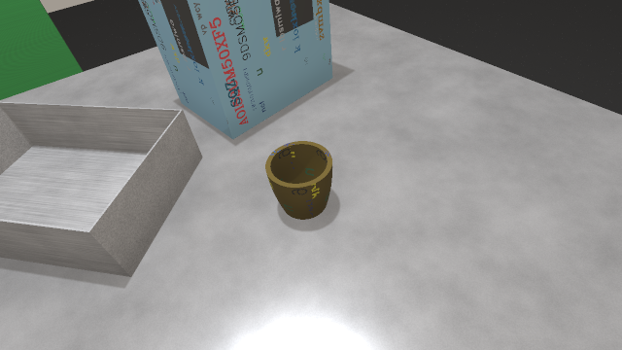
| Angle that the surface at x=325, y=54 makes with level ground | 90° |
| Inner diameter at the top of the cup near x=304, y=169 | 4.2 cm |
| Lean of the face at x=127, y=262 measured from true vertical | 0° |
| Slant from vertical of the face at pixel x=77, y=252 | 0° |
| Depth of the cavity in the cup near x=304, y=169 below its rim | 4.0 cm |
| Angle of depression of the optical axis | 45° |
